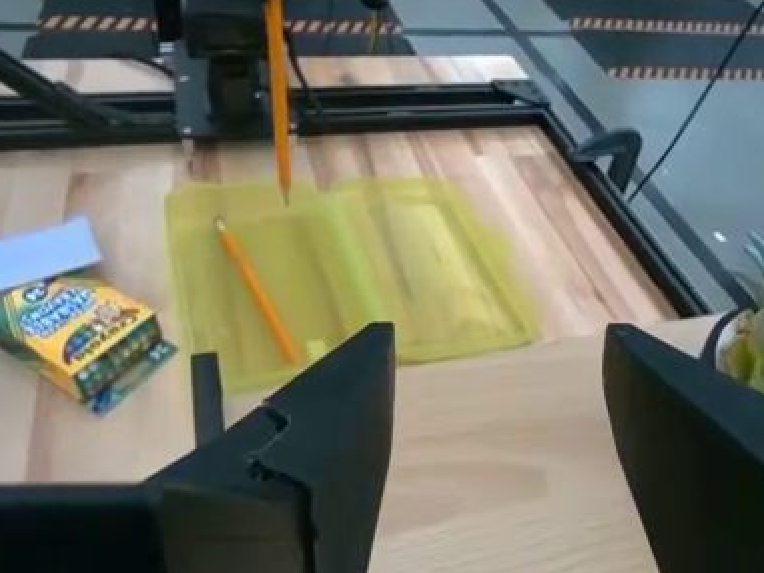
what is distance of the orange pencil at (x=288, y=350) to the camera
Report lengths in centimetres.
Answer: about 50.0 cm
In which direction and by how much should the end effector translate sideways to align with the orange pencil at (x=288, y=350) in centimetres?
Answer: 13.3 cm to the left
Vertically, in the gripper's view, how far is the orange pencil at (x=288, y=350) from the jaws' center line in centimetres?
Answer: 20.3 cm down
